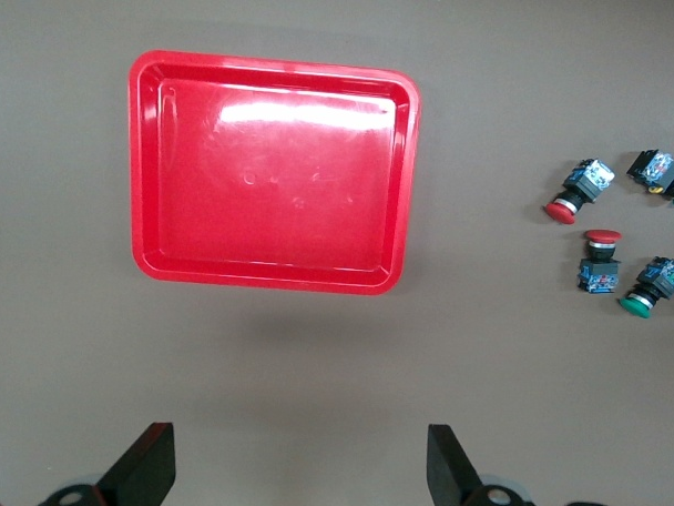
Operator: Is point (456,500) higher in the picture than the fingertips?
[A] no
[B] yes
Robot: [A] no
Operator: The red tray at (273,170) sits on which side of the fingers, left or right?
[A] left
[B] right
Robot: [A] left
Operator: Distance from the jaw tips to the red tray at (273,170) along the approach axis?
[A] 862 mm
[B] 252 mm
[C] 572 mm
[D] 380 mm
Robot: [D] 380 mm
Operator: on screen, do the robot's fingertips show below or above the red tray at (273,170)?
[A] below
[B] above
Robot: [A] below
